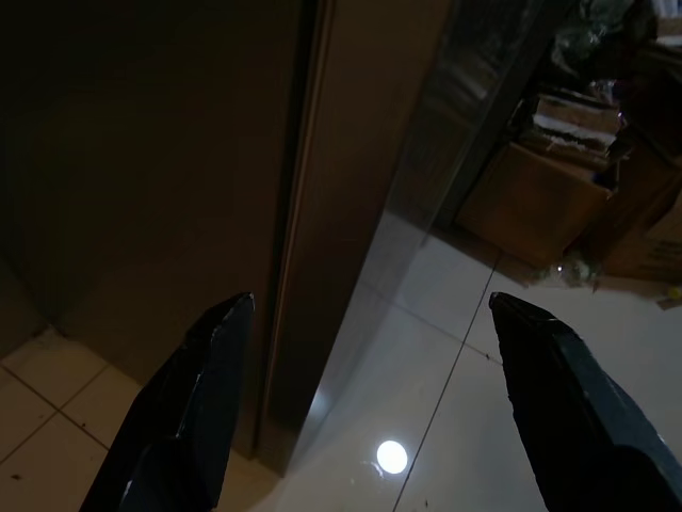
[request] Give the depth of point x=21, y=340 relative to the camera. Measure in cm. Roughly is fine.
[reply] Around 84 centimeters.
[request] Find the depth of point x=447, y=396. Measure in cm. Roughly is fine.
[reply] Around 88 centimeters.
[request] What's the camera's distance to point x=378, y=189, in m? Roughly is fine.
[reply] Around 0.25 meters.
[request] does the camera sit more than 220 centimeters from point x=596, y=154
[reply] No.
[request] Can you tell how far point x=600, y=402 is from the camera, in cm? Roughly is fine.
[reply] Around 7 centimeters.
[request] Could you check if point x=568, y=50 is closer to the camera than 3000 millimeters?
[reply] Yes.
